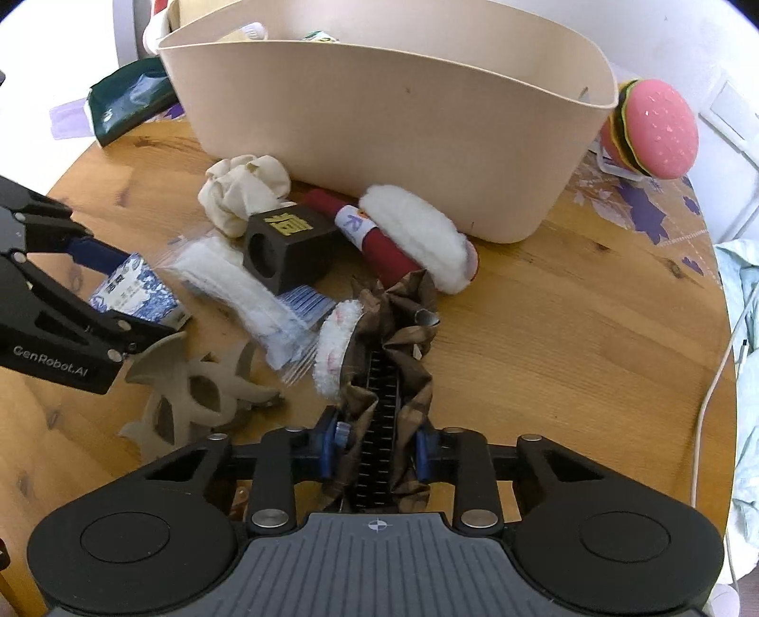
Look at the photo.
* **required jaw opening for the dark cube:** 5 cm
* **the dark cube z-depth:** 16 cm
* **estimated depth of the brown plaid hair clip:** 13 cm
